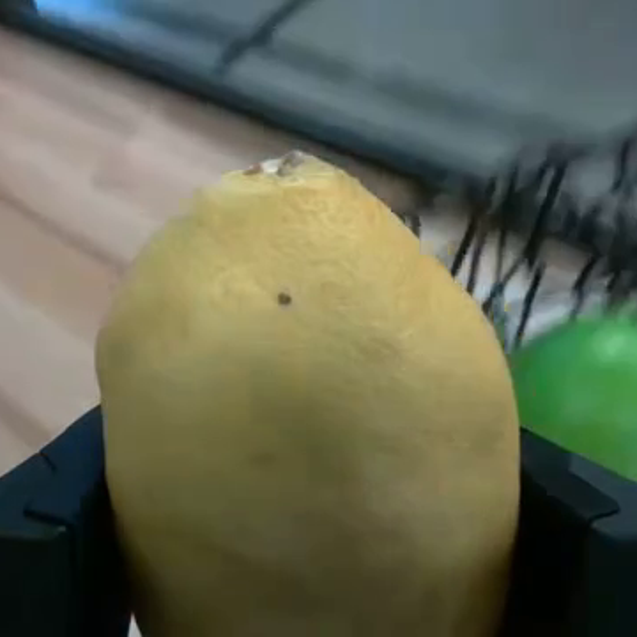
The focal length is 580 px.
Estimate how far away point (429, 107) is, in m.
0.392
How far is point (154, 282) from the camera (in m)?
0.070
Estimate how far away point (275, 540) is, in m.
0.063
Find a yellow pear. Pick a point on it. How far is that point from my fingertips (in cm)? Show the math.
Where the fingertips would meet: at (303, 418), depth ≈ 10.9 cm
Yellow pear: at (310, 409), depth ≈ 6.1 cm
Ahead = object depth - fingertip depth = 6.1 - 10.9 = -4.8 cm
Right of the fingertips ≈ -0.4 cm
Down from the fingertips ≈ -0.9 cm
Straight-line distance = √(ahead² + right² + down²) = √((-4.8)² + (-0.4)² + (-0.9)²) = 4.9 cm
